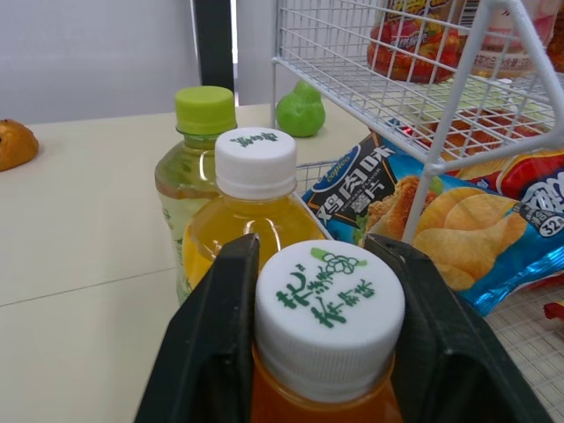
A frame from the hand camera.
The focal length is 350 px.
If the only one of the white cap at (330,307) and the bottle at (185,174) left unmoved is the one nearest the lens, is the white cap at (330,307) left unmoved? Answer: Yes.
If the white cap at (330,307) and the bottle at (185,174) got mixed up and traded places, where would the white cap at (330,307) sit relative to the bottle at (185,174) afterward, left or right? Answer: Left.
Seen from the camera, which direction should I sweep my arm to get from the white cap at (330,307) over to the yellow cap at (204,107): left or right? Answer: Left.
